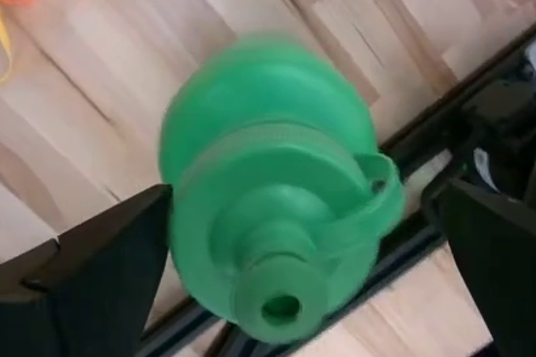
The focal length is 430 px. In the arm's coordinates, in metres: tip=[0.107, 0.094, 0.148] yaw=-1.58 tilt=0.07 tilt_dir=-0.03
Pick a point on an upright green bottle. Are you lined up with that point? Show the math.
Upright green bottle: at (268, 208)
Where the gripper would land: (319, 208)
Error right in the image ≈ -0.013 m
Error up in the image ≈ 0.006 m
Image right, in the arm's axes = (cos(yaw), sin(yaw)) = (cos(-1.58), sin(-1.58)) = (-0.009, -1.000)
Image up, in the arm's axes = (-sin(yaw), cos(yaw)) = (1.000, -0.009)
Move = error right × image right + error up × image up = -0.013 × (-0.009, -1.000) + 0.006 × (1.000, -0.009) = (0.006, 0.013) m
Goal = tip + move = (0.107, 0.094) + (0.006, 0.013) = (0.113, 0.107) m
Distance to move = √(0.006² + 0.013²) = 0.014 m
Lined up (within 0.02 m)? 0.014 < 0.02, so yes
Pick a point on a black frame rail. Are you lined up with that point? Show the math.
Black frame rail: at (476, 97)
Where the gripper would land: (319, 208)
Error right in the image ≈ 0.096 m
Error up in the image ≈ 0.004 m
Image right, in the arm's axes = (cos(yaw), sin(yaw)) = (cos(-1.58), sin(-1.58)) = (-0.009, -1.000)
Image up, in the arm's axes = (-sin(yaw), cos(yaw)) = (1.000, -0.009)
Move = error right × image right + error up × image up = 0.096 × (-0.009, -1.000) + 0.004 × (1.000, -0.009) = (0.003, -0.096) m
Goal = tip + move = (0.107, 0.094) + (0.003, -0.096) = (0.110, -0.002) m
Distance to move = √(0.003² + (-0.096)²) = 0.096 m
Lined up (within 0.02 m)? 0.096 ≥ 0.02, so no
